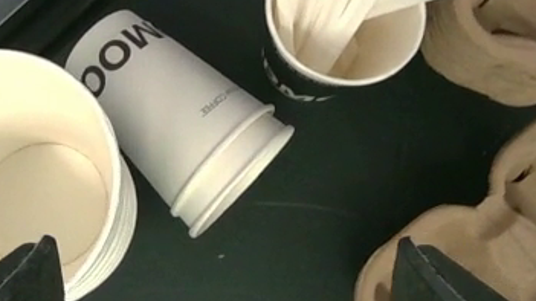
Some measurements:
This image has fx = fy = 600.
Which edge of the open-topped white paper cup located at x=390, y=38, right or left as the camera sees it, should a person grab to hold it at the end nearest the gripper? -> left
On which side of the open-topped white paper cup located at x=390, y=38, left or right as the camera sees it, should a brace go so it doesn't tip when the gripper pushes it sideways? -> right
